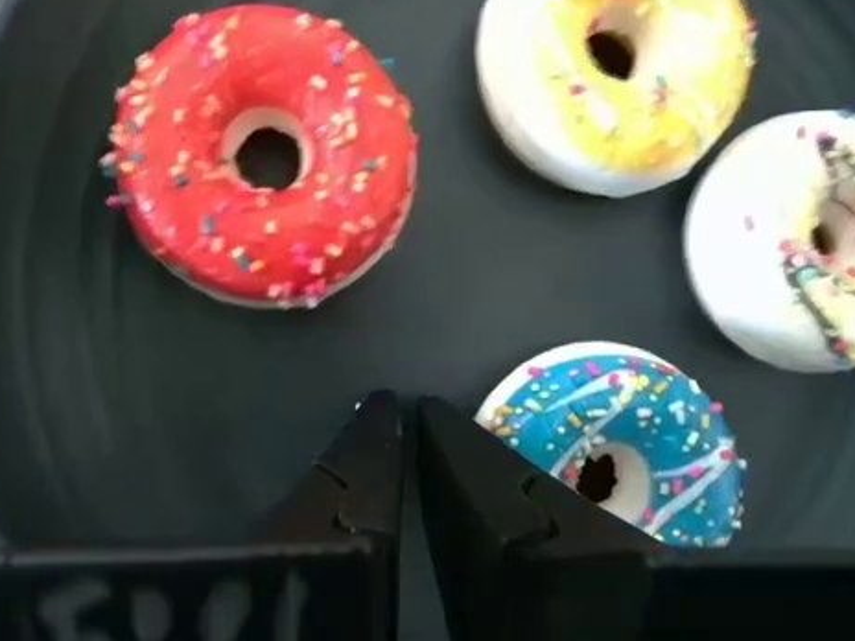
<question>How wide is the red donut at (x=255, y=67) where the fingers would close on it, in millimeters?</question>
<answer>46</answer>
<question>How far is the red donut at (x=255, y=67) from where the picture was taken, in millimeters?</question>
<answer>91</answer>
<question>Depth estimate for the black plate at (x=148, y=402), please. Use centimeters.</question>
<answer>10.1</answer>
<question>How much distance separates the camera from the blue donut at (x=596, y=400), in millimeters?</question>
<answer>97</answer>
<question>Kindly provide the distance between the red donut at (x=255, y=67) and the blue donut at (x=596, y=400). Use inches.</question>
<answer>3.0</answer>
